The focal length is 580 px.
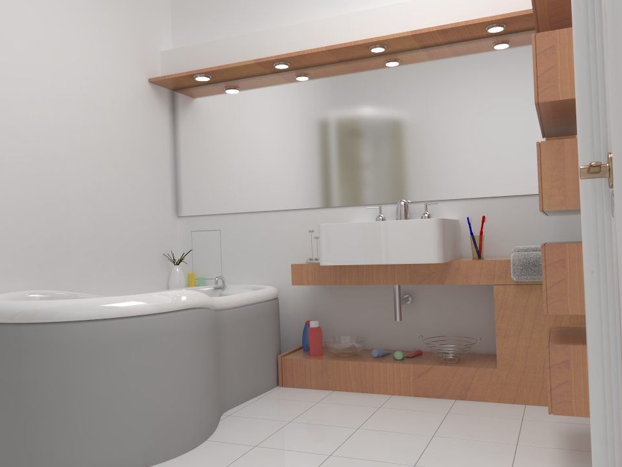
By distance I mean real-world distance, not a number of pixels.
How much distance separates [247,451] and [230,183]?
1.98 m

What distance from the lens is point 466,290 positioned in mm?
3274

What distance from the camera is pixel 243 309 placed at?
121 inches

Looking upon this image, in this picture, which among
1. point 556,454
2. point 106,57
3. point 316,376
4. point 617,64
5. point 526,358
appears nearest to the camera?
point 617,64

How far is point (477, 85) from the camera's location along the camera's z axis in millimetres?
3237

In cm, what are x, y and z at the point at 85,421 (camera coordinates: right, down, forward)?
(-82, 69, 212)

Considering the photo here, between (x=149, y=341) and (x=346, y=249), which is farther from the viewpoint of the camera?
(x=346, y=249)

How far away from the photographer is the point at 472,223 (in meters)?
3.26

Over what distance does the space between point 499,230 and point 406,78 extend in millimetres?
1032

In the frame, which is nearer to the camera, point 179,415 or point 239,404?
point 179,415

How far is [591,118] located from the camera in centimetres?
117

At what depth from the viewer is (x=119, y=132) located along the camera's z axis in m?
3.55

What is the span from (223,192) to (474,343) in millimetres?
1894

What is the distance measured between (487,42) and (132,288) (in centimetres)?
255

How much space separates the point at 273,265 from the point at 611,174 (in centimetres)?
287

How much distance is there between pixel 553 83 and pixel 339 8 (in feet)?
6.24

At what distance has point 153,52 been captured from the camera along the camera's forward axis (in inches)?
153

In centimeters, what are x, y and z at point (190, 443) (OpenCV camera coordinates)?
(-49, 86, 238)

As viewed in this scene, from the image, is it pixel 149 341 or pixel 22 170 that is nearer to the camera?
pixel 149 341

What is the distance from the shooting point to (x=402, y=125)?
341 cm

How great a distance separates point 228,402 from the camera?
2.92 meters

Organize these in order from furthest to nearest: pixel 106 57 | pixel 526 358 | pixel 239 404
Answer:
pixel 106 57
pixel 239 404
pixel 526 358

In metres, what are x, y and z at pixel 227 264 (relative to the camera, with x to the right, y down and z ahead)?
(-0.56, 0.21, 3.90)
